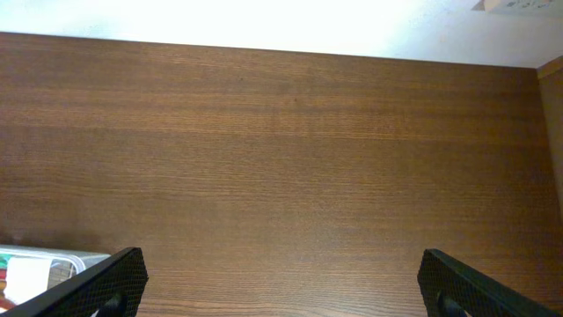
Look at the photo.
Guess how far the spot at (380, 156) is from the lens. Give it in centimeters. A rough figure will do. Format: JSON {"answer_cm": 46}
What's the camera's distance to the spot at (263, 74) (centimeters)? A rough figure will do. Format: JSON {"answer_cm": 47}
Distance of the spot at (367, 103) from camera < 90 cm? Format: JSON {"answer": true}
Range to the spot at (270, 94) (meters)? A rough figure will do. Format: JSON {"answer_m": 0.47}
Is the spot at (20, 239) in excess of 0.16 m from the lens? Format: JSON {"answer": true}
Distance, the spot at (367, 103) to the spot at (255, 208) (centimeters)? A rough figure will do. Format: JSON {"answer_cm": 25}
